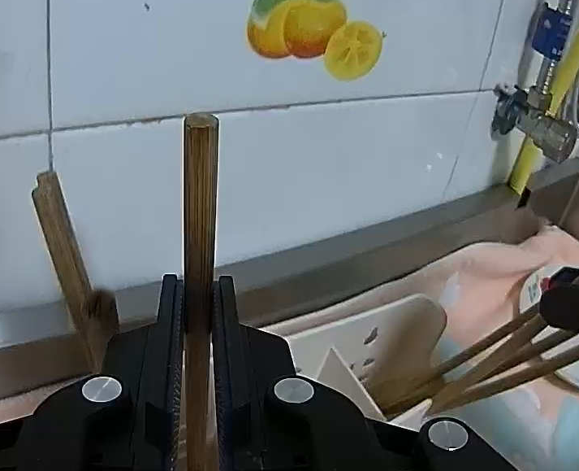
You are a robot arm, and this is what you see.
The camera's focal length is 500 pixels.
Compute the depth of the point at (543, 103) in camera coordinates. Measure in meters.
~0.386 meters
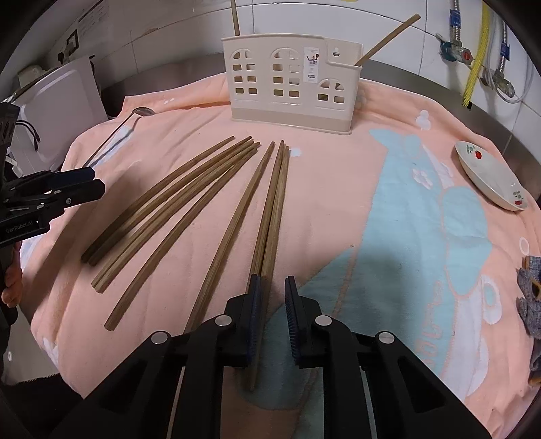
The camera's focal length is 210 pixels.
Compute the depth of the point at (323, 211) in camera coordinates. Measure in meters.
~0.174 meters
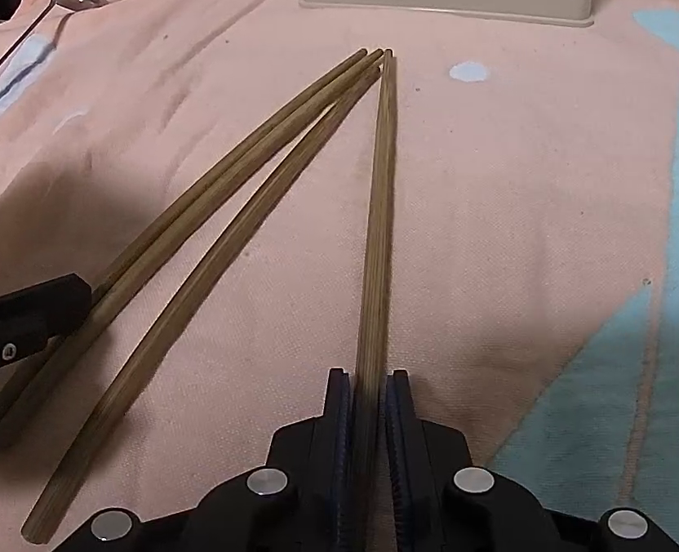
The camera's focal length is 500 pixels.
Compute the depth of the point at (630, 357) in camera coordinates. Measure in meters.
~0.122 meters
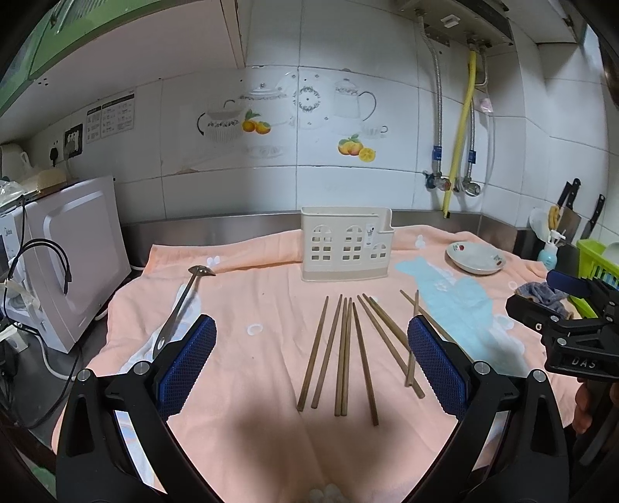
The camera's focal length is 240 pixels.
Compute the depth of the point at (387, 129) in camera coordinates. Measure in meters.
~0.531 meters
